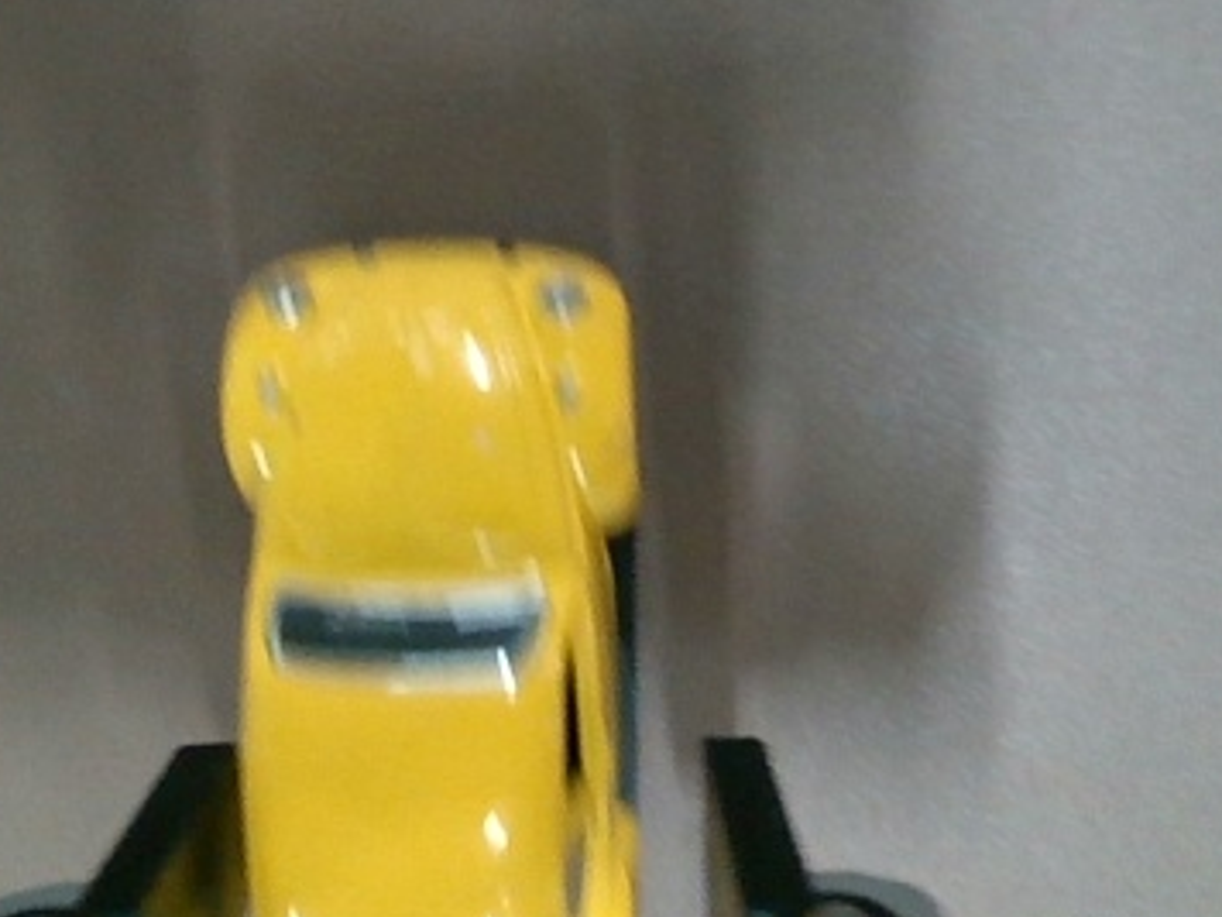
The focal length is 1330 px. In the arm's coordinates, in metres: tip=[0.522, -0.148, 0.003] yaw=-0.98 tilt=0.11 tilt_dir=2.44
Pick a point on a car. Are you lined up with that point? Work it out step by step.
Car: at (434, 685)
Spot straight below the gripper: (473, 794)
Gap right in the image ≈ 0.002 m
Gap up in the image ≈ 0.029 m
Image right, in the arm's axes = (cos(yaw), sin(yaw)) = (cos(-0.98), sin(-0.98)) = (0.557, -0.830)
Image up, in the arm's axes = (-sin(yaw), cos(yaw)) = (0.830, 0.557)
Move = gap right × image right + gap up × image up = 0.002 × (0.557, -0.830) + 0.029 × (0.830, 0.557) = (0.025, 0.014) m
Goal = tip + move = (0.522, -0.148) + (0.025, 0.014) = (0.547, -0.134) m
Length of the move = √(0.025² + 0.014²) = 0.029 m
Lined up (within 0.02 m)? 0.029 ≥ 0.02, so no
